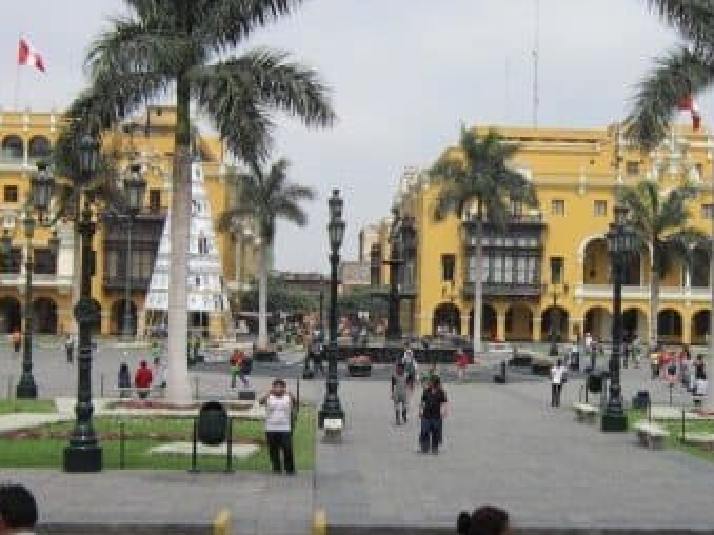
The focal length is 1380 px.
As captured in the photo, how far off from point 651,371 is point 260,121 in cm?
3283

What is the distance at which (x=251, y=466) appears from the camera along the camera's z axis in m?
21.4

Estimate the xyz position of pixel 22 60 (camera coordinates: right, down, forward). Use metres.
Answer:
(-17.70, -10.96, 74.16)

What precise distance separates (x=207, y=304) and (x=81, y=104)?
41040 mm

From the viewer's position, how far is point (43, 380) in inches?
1886

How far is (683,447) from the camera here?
2574cm

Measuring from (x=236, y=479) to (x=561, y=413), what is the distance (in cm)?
1797

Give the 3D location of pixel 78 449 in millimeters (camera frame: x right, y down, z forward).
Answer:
(-4047, 2664, 20202)

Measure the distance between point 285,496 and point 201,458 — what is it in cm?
441

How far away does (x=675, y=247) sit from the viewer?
78.5 metres

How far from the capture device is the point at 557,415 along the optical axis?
35.3 m

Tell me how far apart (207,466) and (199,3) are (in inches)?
536

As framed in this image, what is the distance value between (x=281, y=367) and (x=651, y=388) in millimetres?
17063

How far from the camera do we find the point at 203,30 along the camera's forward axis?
31375mm

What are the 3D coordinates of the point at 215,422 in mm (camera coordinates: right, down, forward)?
(-2142, 2362, 20998)

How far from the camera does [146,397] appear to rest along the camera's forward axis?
35959mm

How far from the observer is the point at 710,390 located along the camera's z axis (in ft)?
107

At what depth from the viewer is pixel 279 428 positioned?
66.0ft
